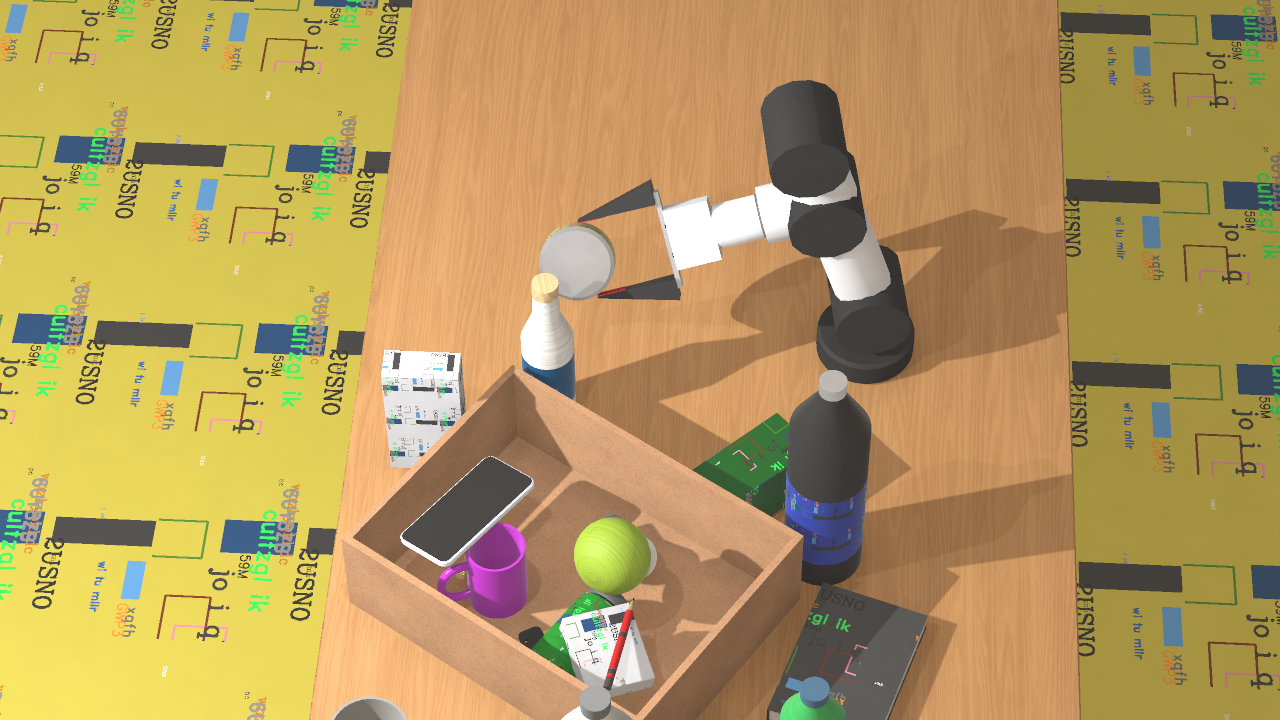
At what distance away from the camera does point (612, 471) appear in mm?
3648

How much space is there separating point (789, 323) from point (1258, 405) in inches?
44.86

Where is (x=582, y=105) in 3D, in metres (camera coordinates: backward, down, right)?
(-4.064, -0.320, -0.072)

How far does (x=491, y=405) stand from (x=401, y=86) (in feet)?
2.024

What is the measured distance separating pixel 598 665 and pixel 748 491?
0.914ft

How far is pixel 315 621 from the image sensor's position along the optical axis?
14.713 feet

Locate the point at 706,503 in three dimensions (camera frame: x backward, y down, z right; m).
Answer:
(-3.564, 0.158, 0.073)

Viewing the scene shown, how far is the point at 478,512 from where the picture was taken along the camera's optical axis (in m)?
3.544

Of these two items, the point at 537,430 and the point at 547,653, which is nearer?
the point at 547,653

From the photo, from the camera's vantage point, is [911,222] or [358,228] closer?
[911,222]

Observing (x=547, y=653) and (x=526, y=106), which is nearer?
(x=547, y=653)

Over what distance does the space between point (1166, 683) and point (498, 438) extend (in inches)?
46.84

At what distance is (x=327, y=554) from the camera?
4556mm

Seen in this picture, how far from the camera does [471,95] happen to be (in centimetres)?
407.6

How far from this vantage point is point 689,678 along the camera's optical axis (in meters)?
3.411

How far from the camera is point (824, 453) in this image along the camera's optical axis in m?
3.418

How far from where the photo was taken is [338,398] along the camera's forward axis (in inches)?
186.26
